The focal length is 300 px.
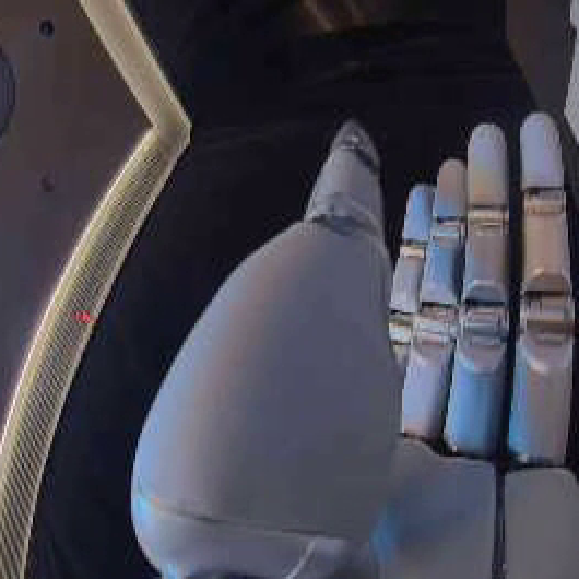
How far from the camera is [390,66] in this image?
0.96 m

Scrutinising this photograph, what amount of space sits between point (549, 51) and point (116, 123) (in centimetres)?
167.7

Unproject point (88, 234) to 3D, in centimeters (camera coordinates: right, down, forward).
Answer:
(-97.1, -18.6, 124.2)

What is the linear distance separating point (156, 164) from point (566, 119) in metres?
1.65

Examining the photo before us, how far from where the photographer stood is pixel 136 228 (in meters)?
1.41

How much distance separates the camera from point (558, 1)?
0.20 metres

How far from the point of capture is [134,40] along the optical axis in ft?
4.08

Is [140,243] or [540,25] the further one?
[140,243]

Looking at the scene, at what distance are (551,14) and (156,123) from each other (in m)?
1.66

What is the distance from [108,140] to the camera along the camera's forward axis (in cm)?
126.6

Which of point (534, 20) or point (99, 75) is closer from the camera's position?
point (534, 20)

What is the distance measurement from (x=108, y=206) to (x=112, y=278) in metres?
0.28

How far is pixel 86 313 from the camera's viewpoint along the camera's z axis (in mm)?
1263

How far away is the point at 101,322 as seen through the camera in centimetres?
131.2

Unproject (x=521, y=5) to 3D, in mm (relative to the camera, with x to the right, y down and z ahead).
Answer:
(416, -423, 324)

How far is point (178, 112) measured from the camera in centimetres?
148.9

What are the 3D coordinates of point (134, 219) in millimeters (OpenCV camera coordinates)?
(-800, -268, 1394)

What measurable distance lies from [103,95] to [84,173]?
32.9cm

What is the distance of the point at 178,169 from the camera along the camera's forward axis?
4.845ft

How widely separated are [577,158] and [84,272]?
1690mm
